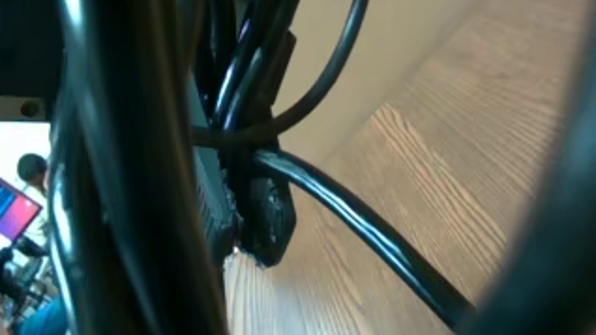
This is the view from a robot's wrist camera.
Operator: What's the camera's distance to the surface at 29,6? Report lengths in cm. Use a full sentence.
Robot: In camera coordinates, the surface at 29,6 has a depth of 15.4 centimetres.
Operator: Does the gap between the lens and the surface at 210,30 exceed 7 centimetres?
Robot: yes
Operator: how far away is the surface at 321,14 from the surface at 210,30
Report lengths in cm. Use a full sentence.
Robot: The distance separating the surface at 210,30 and the surface at 321,14 is roughly 79.5 centimetres.
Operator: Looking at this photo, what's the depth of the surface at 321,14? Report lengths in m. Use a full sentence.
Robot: Measured from the camera, the surface at 321,14 is 0.922 metres away.
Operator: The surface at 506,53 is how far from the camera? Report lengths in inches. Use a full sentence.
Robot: The surface at 506,53 sits 31.1 inches from the camera.
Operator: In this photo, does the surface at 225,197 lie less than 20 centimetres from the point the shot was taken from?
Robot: yes
